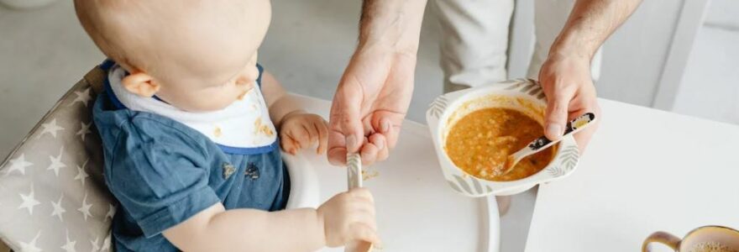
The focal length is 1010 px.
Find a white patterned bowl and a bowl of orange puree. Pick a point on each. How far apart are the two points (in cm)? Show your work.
White patterned bowl: pixel (506, 99), depth ~ 105.7 cm
Bowl of orange puree: pixel (496, 138), depth ~ 104.6 cm
Difference in the image plane ~ 4.2 cm
Depth difference = 105.7 - 104.6 = 1.1 cm
Total distance = sqrt(difference in the image plane**2 + depth difference**2) = sqrt(4.2**2 + 1.1**2) = 4.3 cm
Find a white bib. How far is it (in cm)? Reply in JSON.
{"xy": [213, 125], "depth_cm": 98.5}
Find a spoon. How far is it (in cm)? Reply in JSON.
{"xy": [547, 141], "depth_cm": 100.5}
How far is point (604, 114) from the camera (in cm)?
108.2
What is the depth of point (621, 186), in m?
1.019
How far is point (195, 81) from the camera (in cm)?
91.6
